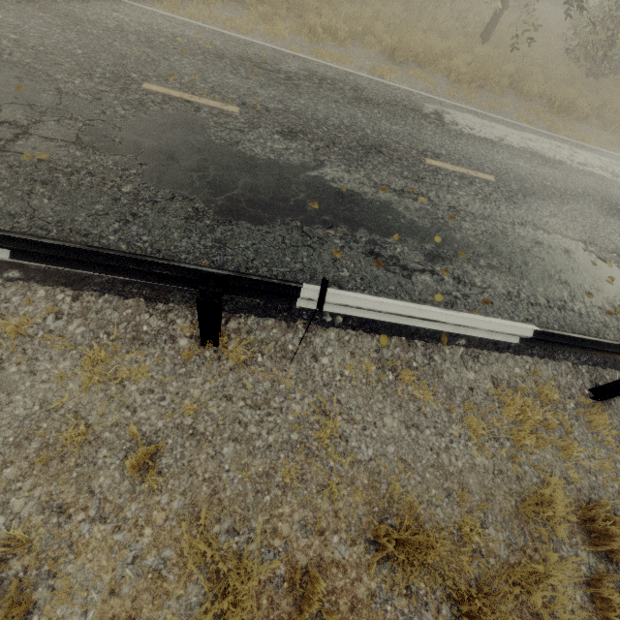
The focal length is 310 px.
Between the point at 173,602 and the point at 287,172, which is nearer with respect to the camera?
the point at 173,602

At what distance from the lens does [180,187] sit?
407 centimetres

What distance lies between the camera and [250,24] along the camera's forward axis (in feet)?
27.1

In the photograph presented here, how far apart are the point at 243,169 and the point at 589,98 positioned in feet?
48.3

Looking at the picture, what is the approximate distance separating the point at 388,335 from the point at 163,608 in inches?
124

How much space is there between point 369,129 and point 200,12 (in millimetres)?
5654

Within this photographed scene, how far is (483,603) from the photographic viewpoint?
2.37 metres

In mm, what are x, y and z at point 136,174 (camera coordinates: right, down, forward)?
(-2242, -1742, 3996)

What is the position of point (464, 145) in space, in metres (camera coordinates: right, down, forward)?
(3.38, -3.60, 6.79)

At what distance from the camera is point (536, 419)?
3523mm

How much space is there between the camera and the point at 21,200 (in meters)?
3.43

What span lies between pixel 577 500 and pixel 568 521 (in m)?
0.30

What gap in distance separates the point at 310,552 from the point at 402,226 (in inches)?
166

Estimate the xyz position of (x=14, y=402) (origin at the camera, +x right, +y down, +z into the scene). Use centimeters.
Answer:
(-248, 78, 260)

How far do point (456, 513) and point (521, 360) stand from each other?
2248 millimetres

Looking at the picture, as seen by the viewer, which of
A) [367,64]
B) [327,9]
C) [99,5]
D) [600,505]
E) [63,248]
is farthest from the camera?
[327,9]

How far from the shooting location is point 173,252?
11.7ft

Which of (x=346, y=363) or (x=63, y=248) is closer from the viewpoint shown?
(x=63, y=248)

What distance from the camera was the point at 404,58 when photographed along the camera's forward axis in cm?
988

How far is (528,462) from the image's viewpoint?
11.2 feet

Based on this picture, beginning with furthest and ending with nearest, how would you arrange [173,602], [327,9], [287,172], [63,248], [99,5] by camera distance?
[327,9], [99,5], [287,172], [63,248], [173,602]

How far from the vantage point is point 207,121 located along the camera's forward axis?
4.93 m

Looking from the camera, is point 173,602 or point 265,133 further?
point 265,133
